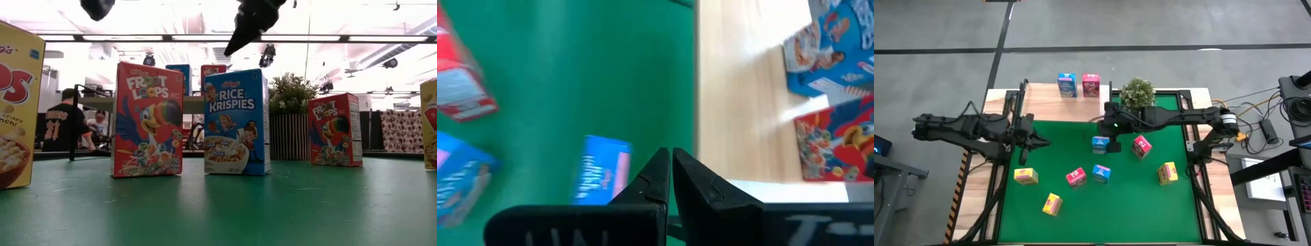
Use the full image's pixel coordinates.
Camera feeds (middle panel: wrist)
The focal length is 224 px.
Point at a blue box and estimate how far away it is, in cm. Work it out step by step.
Location: (601, 173)
Opposite edges: (580, 168), (628, 178)
Size in pixels = sqrt((628 - 580)**2 + (178 - 168)**2) = 49 px
Actual size ~ 4.1 cm
Distance from the camera = focal length * actual size / size in pixels = 224 * 4.1 / 49 = 18.7 cm
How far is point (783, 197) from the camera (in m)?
0.214
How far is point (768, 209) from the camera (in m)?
0.035
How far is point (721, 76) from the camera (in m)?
0.231
